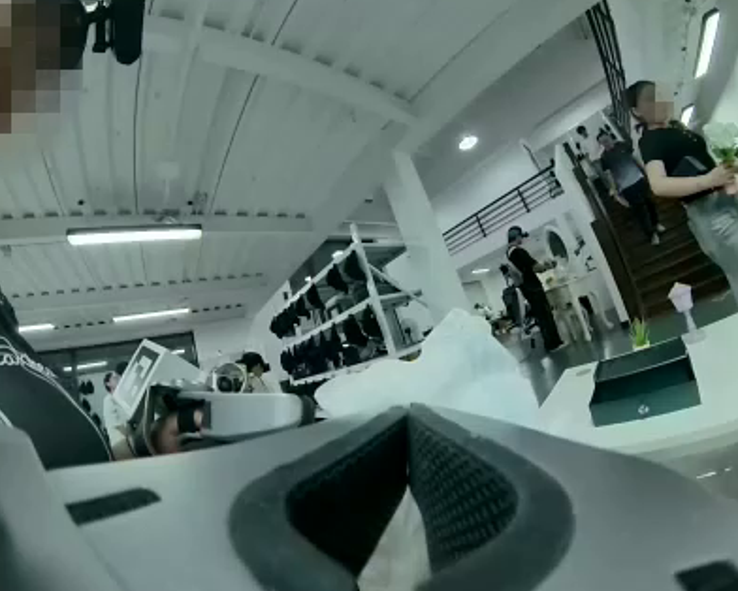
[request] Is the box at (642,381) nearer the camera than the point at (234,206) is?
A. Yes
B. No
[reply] A
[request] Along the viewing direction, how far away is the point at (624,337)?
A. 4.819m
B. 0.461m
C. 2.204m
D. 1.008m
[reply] C
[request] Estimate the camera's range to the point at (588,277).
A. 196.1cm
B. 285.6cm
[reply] B
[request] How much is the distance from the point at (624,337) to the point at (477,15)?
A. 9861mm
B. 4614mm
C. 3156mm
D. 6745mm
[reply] C
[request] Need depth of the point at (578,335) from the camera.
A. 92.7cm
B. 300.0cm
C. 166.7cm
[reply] B
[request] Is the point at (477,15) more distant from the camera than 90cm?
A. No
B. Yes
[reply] B
